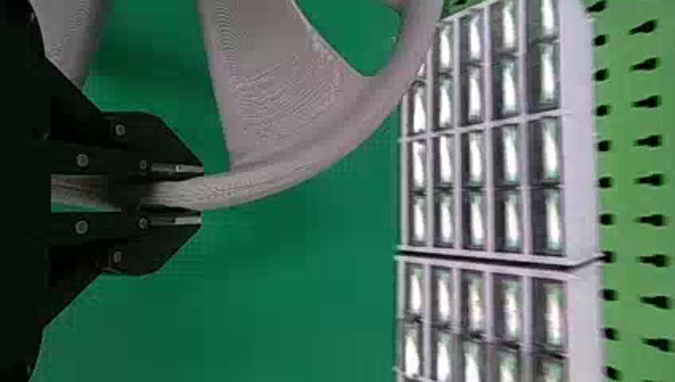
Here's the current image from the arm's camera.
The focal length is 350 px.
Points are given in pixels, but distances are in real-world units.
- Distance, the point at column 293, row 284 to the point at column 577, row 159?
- 36 cm
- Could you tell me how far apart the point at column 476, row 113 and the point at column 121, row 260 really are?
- 43 cm
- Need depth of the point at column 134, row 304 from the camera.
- 31 cm
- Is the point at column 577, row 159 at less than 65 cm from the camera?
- yep
